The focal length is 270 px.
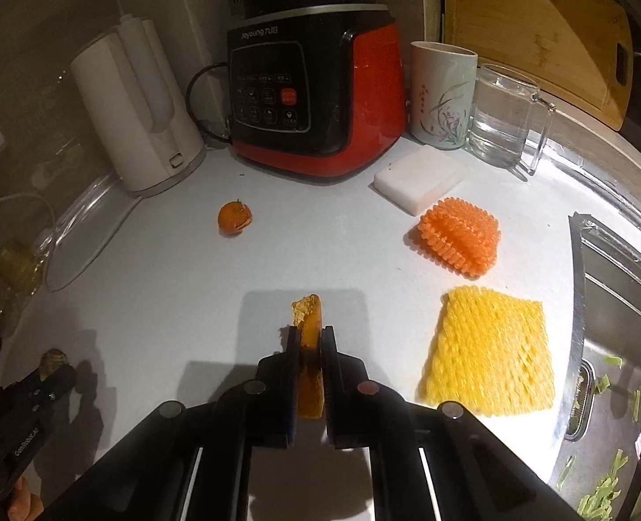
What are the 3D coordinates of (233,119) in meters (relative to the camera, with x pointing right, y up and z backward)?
(-0.111, 0.185, -0.309)

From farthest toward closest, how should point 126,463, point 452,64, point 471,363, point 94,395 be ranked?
1. point 452,64
2. point 94,395
3. point 471,363
4. point 126,463

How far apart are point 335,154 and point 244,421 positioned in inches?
10.01

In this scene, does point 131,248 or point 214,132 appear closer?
point 131,248

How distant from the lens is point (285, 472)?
13.4 centimetres

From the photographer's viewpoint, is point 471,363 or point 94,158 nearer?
point 471,363

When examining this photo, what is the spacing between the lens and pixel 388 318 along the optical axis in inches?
7.66

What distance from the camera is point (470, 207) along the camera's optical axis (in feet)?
0.692

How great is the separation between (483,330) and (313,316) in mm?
119

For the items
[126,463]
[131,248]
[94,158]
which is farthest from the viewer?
[94,158]

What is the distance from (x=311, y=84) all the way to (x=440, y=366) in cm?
25.4

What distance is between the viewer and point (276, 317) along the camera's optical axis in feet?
0.673

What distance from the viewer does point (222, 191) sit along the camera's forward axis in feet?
1.040

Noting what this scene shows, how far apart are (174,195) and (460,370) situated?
0.379 m

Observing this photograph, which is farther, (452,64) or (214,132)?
(214,132)

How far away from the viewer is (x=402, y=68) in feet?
0.901

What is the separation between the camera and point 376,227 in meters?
0.250

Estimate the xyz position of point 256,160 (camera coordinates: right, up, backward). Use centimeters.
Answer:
(-7.9, 12.5, -31.9)

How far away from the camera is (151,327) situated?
20.9 cm

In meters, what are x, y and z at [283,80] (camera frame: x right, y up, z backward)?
(-0.035, 0.178, -0.225)

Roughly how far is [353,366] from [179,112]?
0.379 metres

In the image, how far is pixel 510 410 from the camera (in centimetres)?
12.4

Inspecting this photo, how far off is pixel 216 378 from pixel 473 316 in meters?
0.191
